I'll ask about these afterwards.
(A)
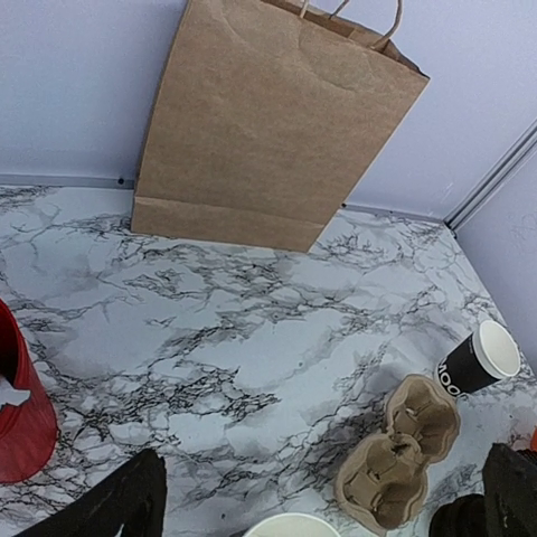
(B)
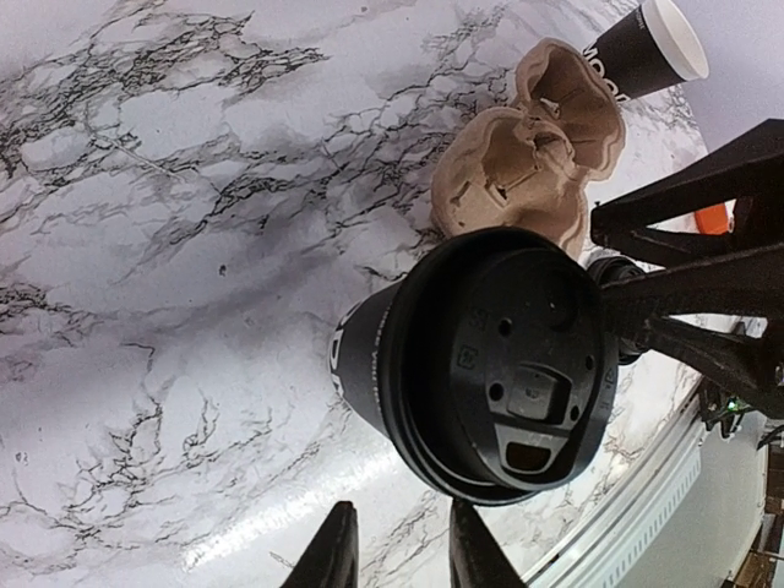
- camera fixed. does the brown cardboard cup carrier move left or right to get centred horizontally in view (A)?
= left
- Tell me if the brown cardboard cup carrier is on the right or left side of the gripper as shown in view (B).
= right
